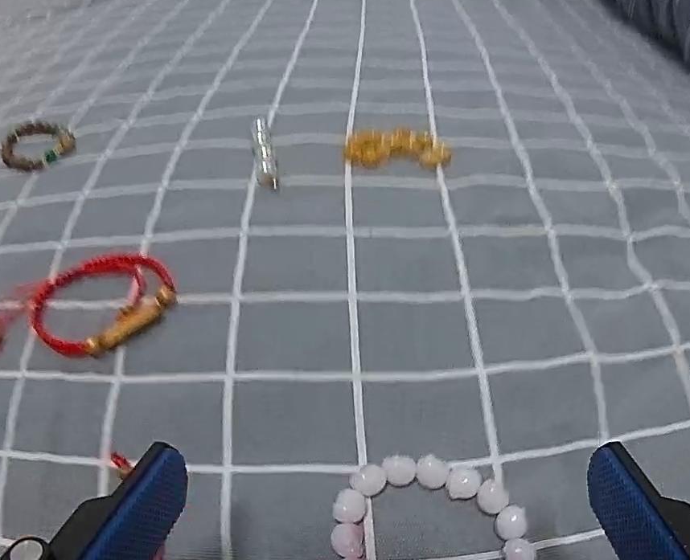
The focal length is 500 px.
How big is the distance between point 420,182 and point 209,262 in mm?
113

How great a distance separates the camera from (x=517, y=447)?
16.6 centimetres

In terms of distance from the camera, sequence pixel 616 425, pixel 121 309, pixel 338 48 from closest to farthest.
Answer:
pixel 616 425
pixel 121 309
pixel 338 48

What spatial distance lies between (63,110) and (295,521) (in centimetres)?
32.9

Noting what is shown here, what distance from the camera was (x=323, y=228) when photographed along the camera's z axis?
0.231m

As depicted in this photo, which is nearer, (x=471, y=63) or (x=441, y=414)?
(x=441, y=414)

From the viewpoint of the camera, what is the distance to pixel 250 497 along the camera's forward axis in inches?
6.15

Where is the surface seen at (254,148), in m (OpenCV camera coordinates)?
(-0.050, -0.072, 0.262)

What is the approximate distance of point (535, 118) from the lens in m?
0.294

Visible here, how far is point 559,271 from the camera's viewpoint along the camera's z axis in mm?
215

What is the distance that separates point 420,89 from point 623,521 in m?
0.295

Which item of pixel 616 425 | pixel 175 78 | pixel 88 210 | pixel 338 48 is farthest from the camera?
pixel 338 48

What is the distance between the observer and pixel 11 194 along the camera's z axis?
252 mm

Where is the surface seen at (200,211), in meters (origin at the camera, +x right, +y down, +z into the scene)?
(-0.072, -0.034, 0.237)

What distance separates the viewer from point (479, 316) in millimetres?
201

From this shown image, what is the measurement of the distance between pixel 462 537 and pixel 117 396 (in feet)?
0.458

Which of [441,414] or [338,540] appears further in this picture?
[441,414]

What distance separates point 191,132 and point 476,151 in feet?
0.552

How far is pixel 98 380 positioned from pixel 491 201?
20.2cm

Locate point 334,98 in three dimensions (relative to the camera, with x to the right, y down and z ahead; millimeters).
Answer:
(-9, -118, 308)

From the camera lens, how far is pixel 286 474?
0.162m

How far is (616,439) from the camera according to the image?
16.5 centimetres

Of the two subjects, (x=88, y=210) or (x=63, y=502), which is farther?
(x=88, y=210)
